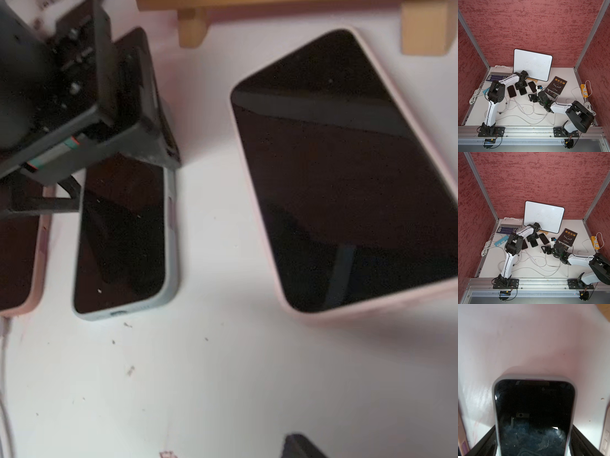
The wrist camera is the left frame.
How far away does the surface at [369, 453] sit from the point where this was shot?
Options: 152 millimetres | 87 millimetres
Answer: 152 millimetres
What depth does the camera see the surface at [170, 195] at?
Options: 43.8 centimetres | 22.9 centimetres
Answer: 22.9 centimetres
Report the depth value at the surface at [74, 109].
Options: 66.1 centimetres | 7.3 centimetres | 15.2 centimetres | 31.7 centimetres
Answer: 15.2 centimetres
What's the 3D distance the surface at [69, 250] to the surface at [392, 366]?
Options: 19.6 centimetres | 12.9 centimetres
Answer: 19.6 centimetres
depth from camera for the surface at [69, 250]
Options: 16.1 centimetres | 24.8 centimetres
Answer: 24.8 centimetres
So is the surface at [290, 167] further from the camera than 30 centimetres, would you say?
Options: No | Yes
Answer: No
